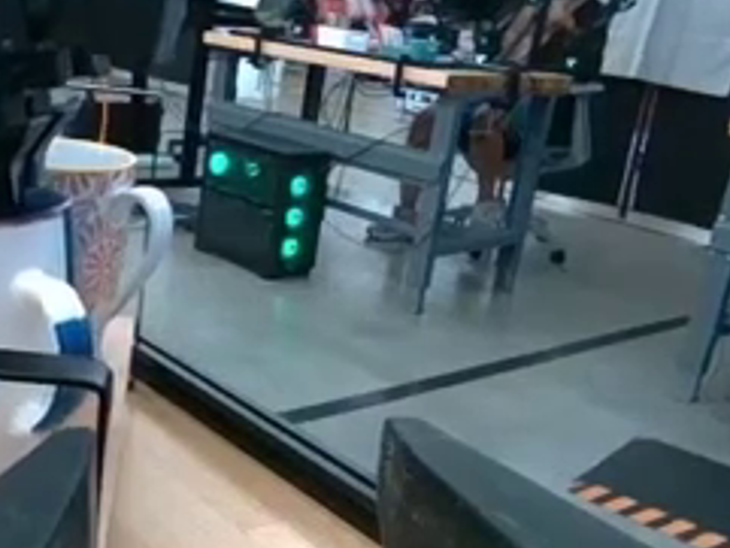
From the viewpoint of this photo, pixel (695, 495) is 8.2 ft away.
Of the two, pixel (680, 168) and pixel (686, 443), the one nearest the camera is pixel (686, 443).
The distance between the camera and pixel (322, 59) comes out to 10.9 ft.
In the real scene, pixel (322, 59) and pixel (695, 495) are separated by 5.6 ft, point to point.
The direct distance between pixel (110, 204) and pixel (358, 267) works out to 11.3 ft.
In the real scene, pixel (680, 168) and pixel (246, 152) are separated by 7.1 ft, point to point.
